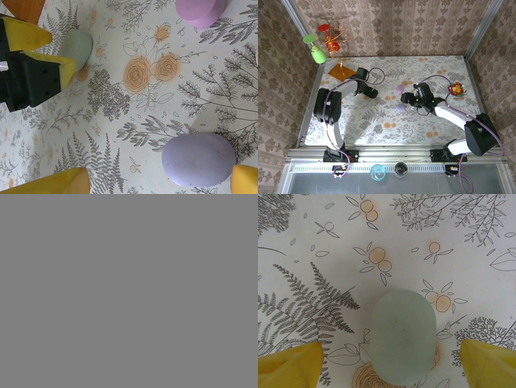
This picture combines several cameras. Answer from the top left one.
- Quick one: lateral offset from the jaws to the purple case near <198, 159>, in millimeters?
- About 30 mm to the right, I think.
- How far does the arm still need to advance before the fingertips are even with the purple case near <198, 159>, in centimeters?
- About 5.7 cm along the axis.
